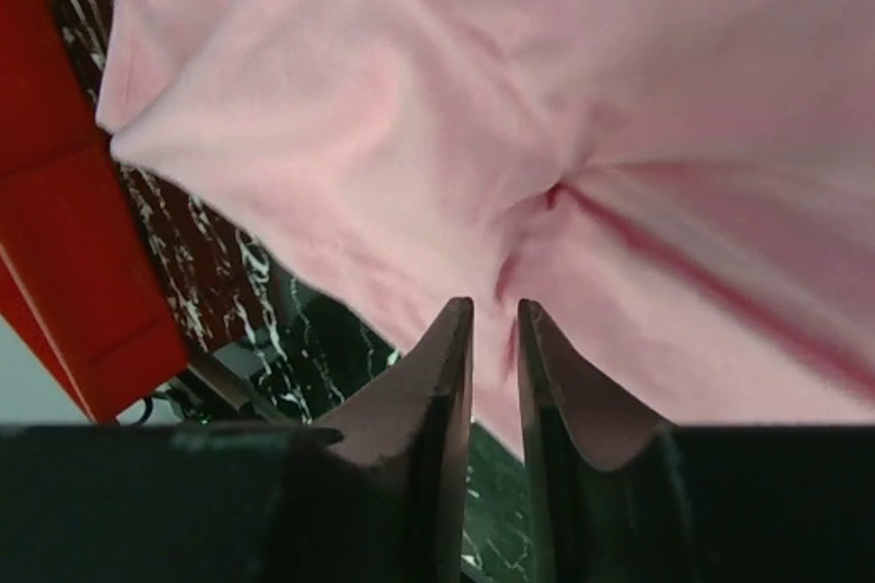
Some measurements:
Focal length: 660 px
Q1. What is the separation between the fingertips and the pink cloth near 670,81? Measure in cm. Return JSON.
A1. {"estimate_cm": 6.4}

